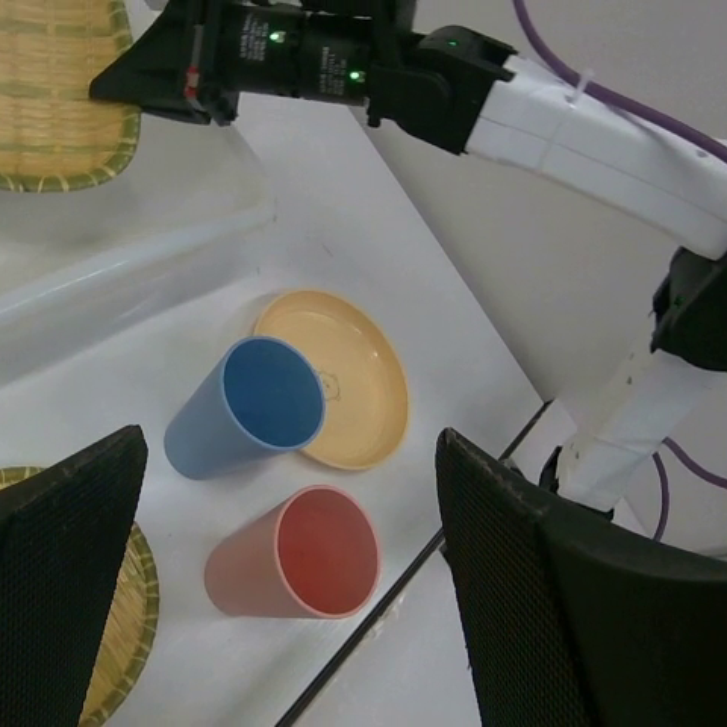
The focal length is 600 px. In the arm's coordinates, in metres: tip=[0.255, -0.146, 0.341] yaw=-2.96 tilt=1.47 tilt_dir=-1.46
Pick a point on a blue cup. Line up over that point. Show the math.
Blue cup: pixel (255, 409)
Where the gripper would land: (16, 618)
Error right in the picture ~ 0.129 m
Error up in the picture ~ 0.164 m
Picture right, in the arm's axes = (cos(yaw), sin(yaw)) = (cos(-2.96), sin(-2.96)) = (-0.984, -0.181)
Picture up, in the arm's axes = (-sin(yaw), cos(yaw)) = (0.181, -0.984)
Move = error right * picture right + error up * picture up = 0.129 * (-0.984, -0.181) + 0.164 * (0.181, -0.984) = (-0.097, -0.185) m
New position = tip + move = (0.255, -0.146) + (-0.097, -0.185) = (0.158, -0.331) m
Length of the move = sqrt((-0.097)**2 + (-0.185)**2) = 0.209 m
Lined up before moving (within 0.02 m)? 0.209 >= 0.02, so no
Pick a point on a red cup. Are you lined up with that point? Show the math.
Red cup: pixel (305, 561)
Where the gripper would land: (16, 618)
Error right in the picture ~ 0.188 m
Error up in the picture ~ 0.055 m
Picture right, in the arm's axes = (cos(yaw), sin(yaw)) = (cos(-2.96), sin(-2.96)) = (-0.984, -0.181)
Picture up, in the arm's axes = (-sin(yaw), cos(yaw)) = (0.181, -0.984)
Move = error right * picture right + error up * picture up = 0.188 * (-0.984, -0.181) + 0.055 * (0.181, -0.984) = (-0.175, -0.088) m
New position = tip + move = (0.255, -0.146) + (-0.175, -0.088) = (0.080, -0.234) m
Length of the move = sqrt((-0.175)**2 + (-0.088)**2) = 0.196 m
Lined up (within 0.02 m)? 0.196 >= 0.02, so no
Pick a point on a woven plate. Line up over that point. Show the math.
Woven plate: pixel (134, 614)
Where the gripper would land: (16, 618)
Error right in the picture ~ 0.073 m
Error up in the picture ~ 0.009 m
Picture right, in the arm's axes = (cos(yaw), sin(yaw)) = (cos(-2.96), sin(-2.96)) = (-0.984, -0.181)
Picture up, in the arm's axes = (-sin(yaw), cos(yaw)) = (0.181, -0.984)
Move = error right * picture right + error up * picture up = 0.073 * (-0.984, -0.181) + 0.009 * (0.181, -0.984) = (-0.070, -0.022) m
New position = tip + move = (0.255, -0.146) + (-0.070, -0.022) = (0.185, -0.168) m
Length of the move = sqrt((-0.070)**2 + (-0.022)**2) = 0.073 m
Lined up before moving (within 0.02 m)? 0.073 >= 0.02, so no
